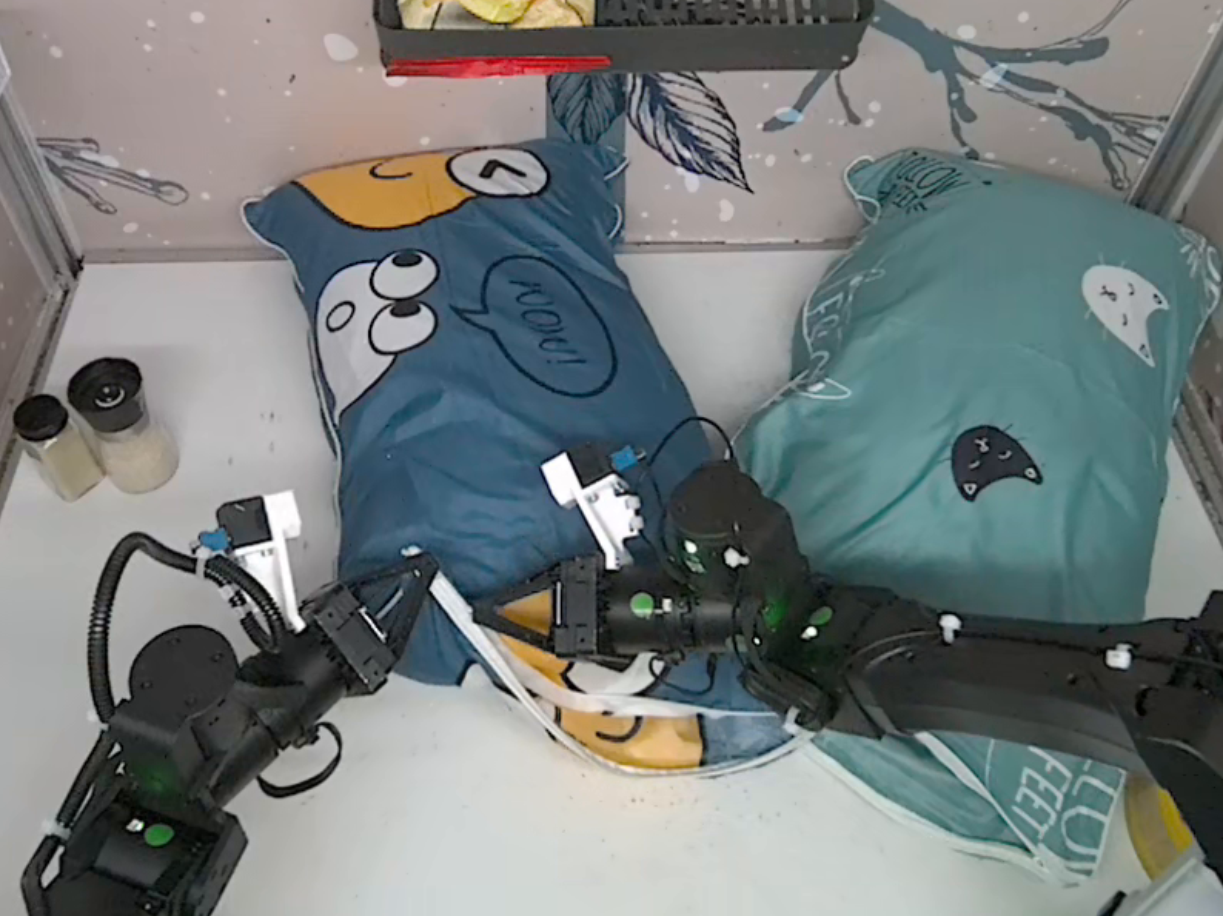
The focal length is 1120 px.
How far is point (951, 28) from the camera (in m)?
1.089
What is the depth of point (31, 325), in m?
1.234
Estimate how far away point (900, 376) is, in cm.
92.3
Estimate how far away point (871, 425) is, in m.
0.911
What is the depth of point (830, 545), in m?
0.868
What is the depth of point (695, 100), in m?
1.157
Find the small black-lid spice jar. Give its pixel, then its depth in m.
(40, 421), 0.984 m
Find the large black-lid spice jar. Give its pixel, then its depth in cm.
(107, 391), 97.1 cm
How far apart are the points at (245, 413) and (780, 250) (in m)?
0.611
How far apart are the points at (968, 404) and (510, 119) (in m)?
0.539
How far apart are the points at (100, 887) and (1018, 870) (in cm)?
61.9
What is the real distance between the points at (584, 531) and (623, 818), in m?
0.258
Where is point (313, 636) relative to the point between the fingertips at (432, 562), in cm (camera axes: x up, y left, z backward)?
-3.3, 6.7, 7.0
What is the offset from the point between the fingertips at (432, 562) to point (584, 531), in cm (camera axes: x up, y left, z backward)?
2.5, -10.4, 2.4
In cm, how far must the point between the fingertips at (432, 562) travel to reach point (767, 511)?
24.5
